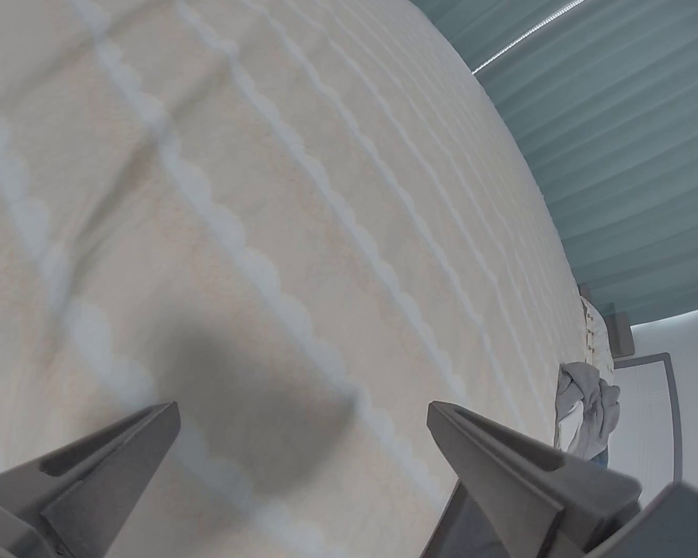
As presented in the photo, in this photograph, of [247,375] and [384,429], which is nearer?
[247,375]

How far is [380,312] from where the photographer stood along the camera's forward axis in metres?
0.17

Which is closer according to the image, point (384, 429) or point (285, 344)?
point (285, 344)

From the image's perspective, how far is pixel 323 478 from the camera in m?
0.12

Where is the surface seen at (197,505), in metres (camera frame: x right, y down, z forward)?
(-0.058, 0.094, 0.080)

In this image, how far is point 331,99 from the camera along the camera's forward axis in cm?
20.2

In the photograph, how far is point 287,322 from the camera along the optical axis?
0.13 m

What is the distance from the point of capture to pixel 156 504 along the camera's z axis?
69 millimetres

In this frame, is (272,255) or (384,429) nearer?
(272,255)

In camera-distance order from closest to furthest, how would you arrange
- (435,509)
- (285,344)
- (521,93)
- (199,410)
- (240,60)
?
(199,410) < (285,344) < (240,60) < (435,509) < (521,93)

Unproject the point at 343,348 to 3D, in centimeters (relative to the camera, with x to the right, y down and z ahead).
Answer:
(-0.3, 3.8, 14.9)

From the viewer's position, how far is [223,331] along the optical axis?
4.25 inches

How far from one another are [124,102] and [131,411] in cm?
14.9

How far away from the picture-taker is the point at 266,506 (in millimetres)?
98

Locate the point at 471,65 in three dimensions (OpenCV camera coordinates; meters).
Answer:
(0.665, -1.062, 1.114)

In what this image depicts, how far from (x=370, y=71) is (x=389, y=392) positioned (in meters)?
0.32

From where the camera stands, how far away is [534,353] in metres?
0.39

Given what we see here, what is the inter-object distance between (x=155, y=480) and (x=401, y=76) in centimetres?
46.0

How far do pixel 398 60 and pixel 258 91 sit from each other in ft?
1.02

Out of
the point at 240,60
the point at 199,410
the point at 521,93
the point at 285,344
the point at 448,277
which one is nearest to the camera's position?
the point at 199,410

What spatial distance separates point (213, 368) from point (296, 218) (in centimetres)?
9.2

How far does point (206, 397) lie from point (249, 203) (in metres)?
0.10

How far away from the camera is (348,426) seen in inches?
5.46
